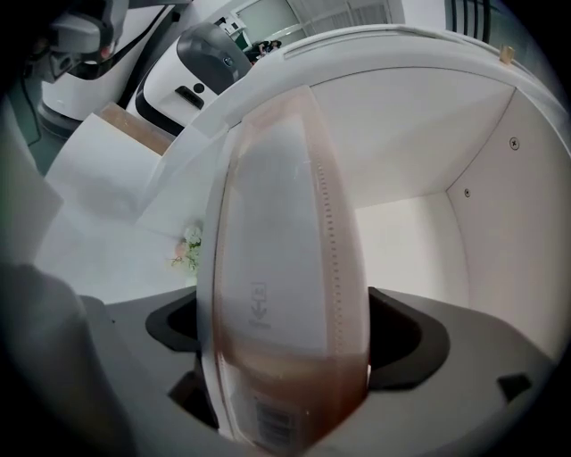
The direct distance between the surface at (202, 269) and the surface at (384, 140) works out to eighteen centimetres.
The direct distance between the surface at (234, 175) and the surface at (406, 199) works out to twenty-nine centimetres.
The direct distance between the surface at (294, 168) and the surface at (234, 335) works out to eight centimetres.
